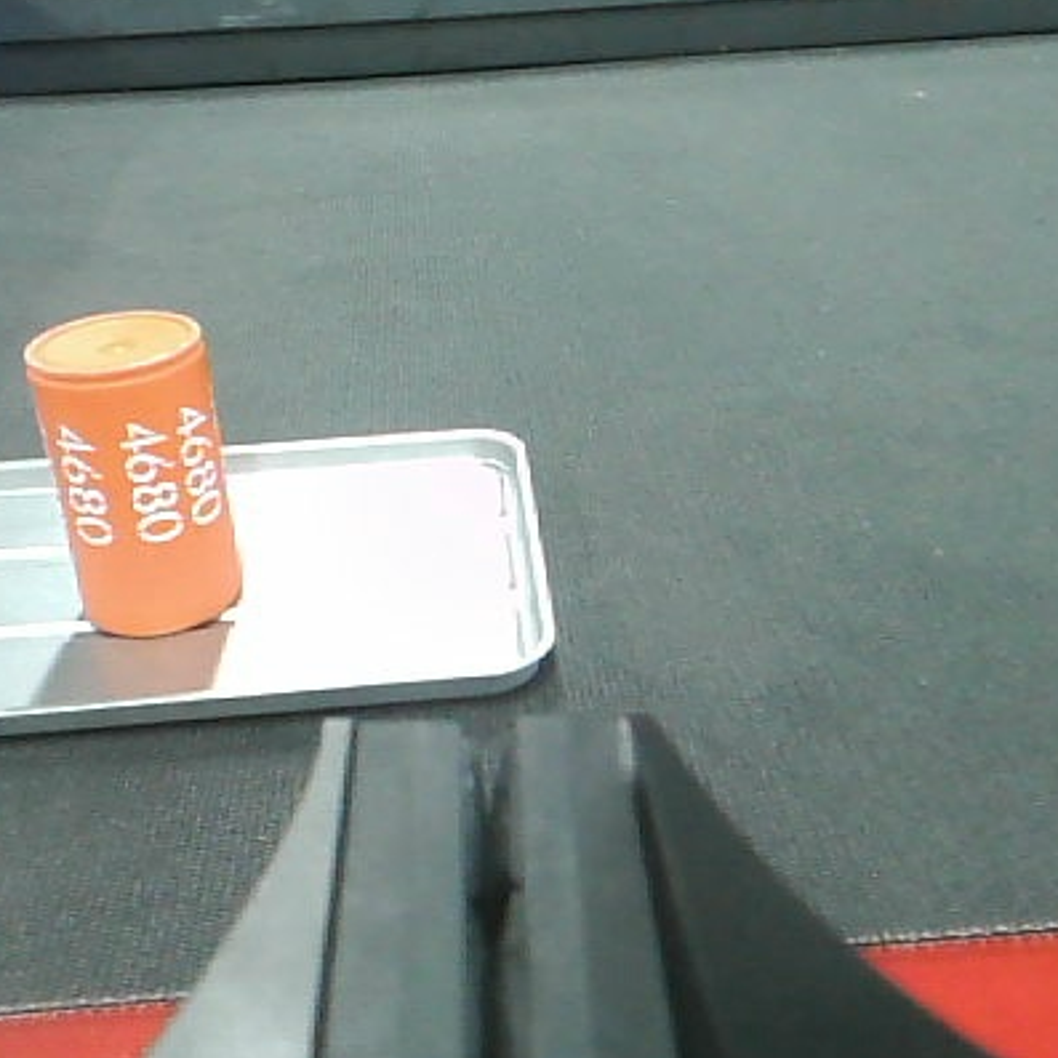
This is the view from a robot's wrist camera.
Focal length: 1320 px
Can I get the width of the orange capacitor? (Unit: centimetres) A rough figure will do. ~4 cm
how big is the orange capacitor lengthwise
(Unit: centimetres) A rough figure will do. ~9 cm
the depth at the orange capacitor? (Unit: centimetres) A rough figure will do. ~34 cm
